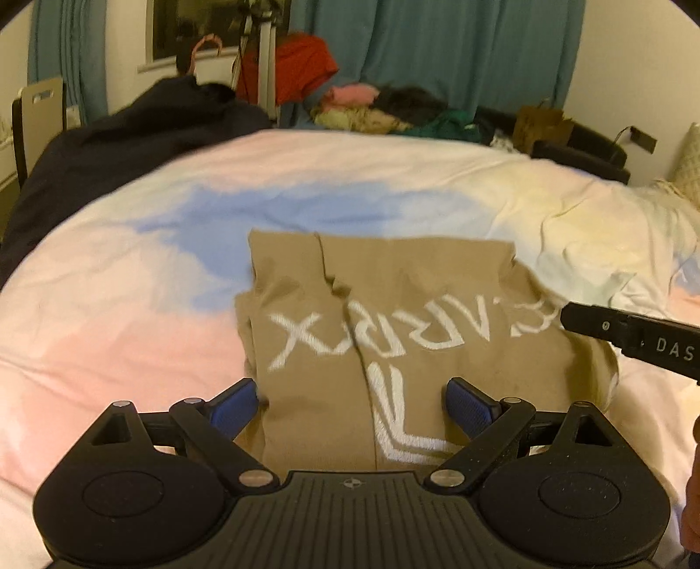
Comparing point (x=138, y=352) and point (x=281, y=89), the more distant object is point (x=281, y=89).
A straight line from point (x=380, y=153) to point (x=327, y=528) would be 55.3 cm long.
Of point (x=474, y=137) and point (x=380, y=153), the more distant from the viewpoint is point (x=474, y=137).
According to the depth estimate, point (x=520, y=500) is 4.9 cm from the camera.
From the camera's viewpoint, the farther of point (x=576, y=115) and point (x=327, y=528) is point (x=576, y=115).
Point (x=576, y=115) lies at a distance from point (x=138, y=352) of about 222.1 cm.
